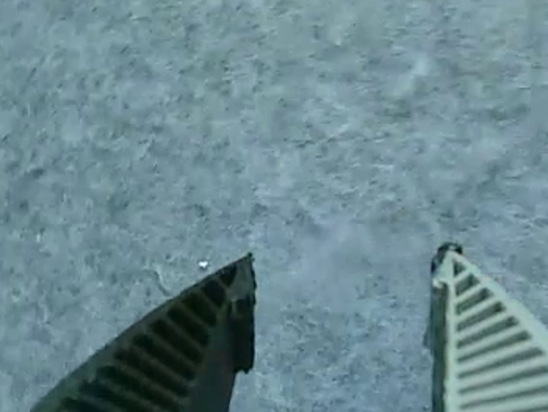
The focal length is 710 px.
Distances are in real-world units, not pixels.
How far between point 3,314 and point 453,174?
147mm

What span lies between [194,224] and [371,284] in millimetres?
54

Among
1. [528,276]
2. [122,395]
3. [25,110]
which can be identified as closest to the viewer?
[122,395]

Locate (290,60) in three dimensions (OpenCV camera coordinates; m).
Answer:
(0.005, -0.041, 0.198)

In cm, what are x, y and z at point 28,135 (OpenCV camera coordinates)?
(-7.8, -2.3, 22.6)

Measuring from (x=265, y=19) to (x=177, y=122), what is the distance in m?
0.040

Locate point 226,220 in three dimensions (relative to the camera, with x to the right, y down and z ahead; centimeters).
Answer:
(-1.4, 0.4, 20.4)

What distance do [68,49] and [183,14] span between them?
1.61 inches

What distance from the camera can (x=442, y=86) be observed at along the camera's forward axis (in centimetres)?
18.5

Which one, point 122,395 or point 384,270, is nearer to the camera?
point 122,395

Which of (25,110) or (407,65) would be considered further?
(25,110)

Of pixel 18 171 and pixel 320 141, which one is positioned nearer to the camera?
pixel 320 141

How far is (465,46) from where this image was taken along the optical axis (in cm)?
18.4

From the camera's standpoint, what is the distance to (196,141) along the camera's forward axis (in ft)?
0.678

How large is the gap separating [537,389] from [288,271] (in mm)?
109

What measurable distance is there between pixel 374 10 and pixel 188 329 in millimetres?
114

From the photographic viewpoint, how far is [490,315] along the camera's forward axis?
109mm

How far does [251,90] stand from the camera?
0.202 m

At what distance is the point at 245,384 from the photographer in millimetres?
201

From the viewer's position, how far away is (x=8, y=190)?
0.752 feet

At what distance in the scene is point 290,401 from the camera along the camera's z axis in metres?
0.196

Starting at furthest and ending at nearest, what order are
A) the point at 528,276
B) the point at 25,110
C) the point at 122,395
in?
the point at 25,110
the point at 528,276
the point at 122,395

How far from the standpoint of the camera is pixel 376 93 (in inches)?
7.48
